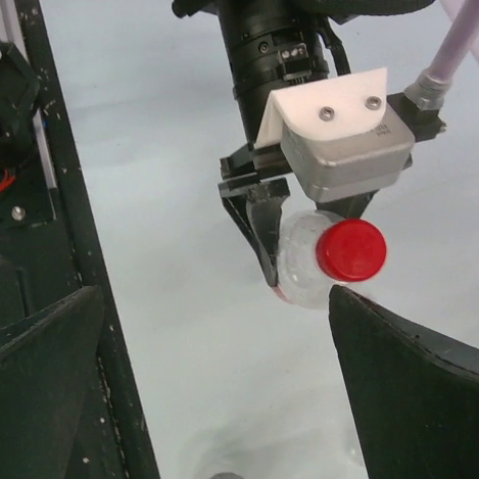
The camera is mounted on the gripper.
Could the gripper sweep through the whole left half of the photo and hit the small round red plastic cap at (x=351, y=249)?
no
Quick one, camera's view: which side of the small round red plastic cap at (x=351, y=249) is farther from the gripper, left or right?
right
